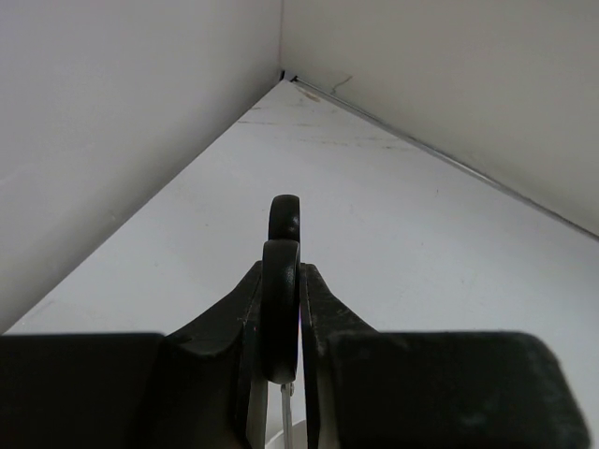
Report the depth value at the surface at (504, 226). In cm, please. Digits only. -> 50
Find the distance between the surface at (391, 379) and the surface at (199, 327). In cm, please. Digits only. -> 6
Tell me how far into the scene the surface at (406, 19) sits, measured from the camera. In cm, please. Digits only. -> 47
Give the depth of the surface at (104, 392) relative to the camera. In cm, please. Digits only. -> 3
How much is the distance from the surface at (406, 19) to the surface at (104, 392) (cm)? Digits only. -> 55
